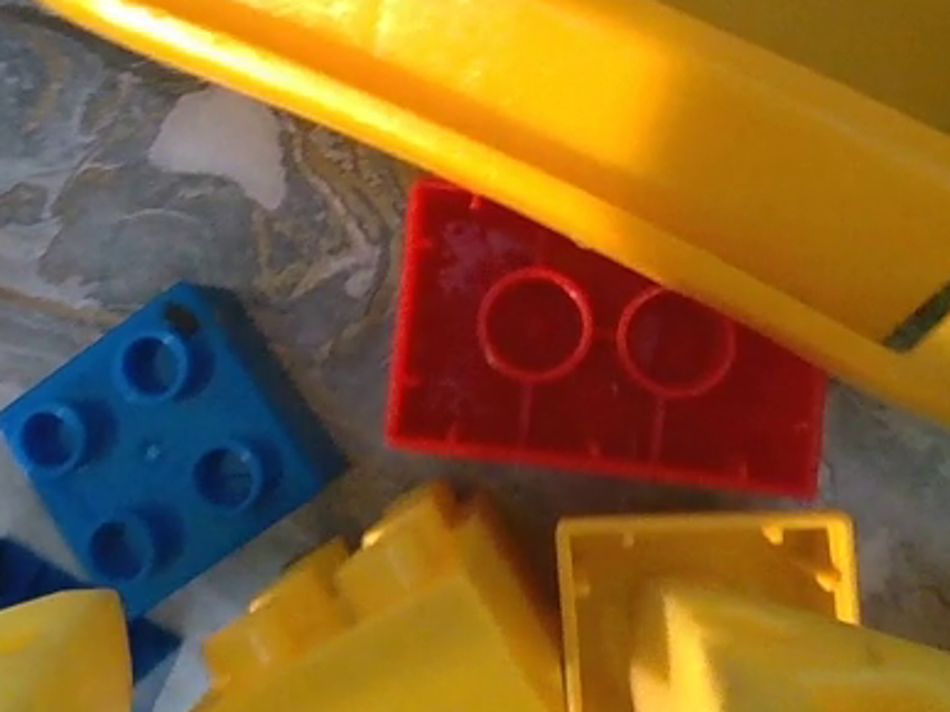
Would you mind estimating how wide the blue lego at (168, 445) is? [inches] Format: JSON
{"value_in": 1.3}
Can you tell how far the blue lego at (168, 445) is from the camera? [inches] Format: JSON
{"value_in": 4.7}
